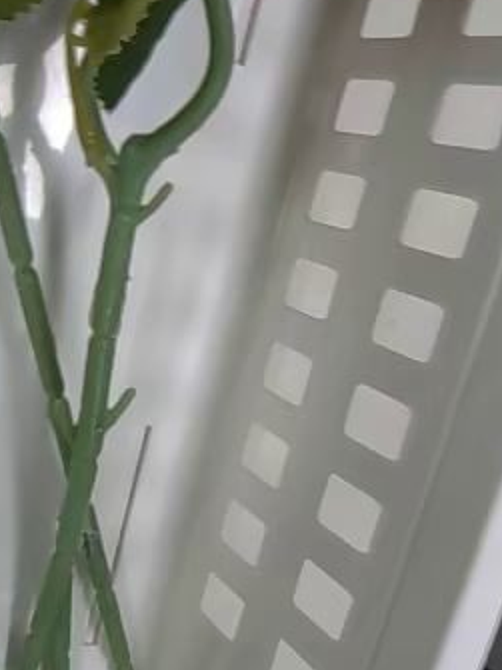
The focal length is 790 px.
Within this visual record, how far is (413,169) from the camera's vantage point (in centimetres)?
19.4

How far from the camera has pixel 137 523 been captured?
239mm

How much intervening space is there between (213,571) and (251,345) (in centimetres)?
7.1

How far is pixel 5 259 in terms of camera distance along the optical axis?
0.666 feet

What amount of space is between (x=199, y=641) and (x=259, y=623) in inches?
1.26

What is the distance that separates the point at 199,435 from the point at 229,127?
0.09 m

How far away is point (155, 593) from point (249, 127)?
144mm

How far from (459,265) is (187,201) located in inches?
3.16

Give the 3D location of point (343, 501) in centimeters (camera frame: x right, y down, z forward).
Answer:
(2.4, 4.3, 19.8)

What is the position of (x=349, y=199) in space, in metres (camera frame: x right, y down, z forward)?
(0.026, -0.036, 0.211)

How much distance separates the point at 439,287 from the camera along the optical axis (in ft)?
0.60

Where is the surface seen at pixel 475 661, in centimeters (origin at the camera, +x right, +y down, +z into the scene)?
(5.2, 7.6, 17.2)

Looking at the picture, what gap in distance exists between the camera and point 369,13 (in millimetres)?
214

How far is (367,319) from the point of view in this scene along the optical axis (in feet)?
0.66

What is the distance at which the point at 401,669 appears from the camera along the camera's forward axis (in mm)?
175

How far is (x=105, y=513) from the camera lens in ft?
0.76

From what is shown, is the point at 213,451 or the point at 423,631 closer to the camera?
the point at 423,631

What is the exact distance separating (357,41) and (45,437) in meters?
0.14

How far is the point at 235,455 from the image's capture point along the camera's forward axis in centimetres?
23.7
